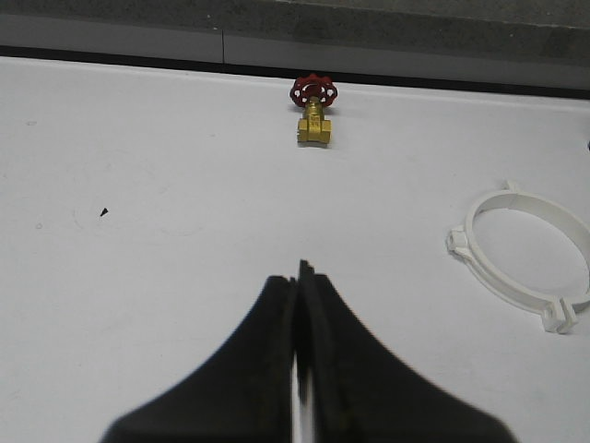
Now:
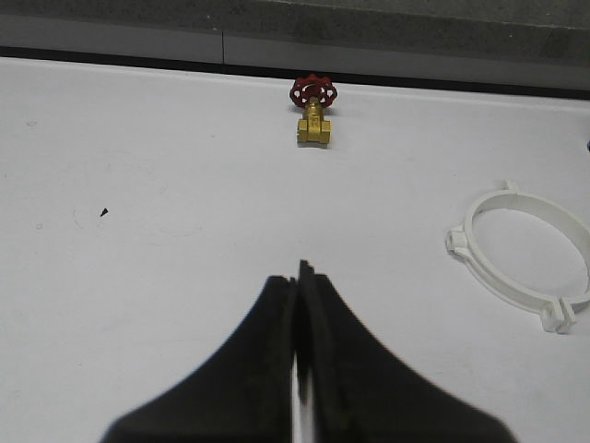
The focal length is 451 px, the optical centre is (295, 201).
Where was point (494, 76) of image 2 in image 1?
[495, 75]
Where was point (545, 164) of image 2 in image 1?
[546, 164]
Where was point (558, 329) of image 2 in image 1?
[559, 330]
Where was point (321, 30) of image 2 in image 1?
[321, 30]
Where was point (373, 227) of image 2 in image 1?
[374, 227]
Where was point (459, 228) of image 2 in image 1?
[460, 228]
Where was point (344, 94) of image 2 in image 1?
[344, 94]
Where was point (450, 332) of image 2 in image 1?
[450, 332]
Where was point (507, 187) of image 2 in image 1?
[508, 187]
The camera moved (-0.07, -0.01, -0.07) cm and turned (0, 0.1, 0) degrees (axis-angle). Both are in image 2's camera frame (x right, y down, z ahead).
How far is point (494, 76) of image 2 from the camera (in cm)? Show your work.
Match in image 1: (495, 75)
Lens distortion: small
Without the rotation = (495, 75) rotated by (0, -0.1, 0) degrees = (494, 75)
Parallax in y = 75 - 76 = -1 px, too small to triangulate
Estimated depth: about 56.5 cm
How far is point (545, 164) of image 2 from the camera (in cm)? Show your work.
Match in image 1: (546, 164)
Lens distortion: small
Without the rotation = (546, 164) rotated by (0, -0.1, 0) degrees = (545, 164)
Parallax in x = 545 - 545 = 0 px, too small to triangulate
Estimated depth: about 49.6 cm
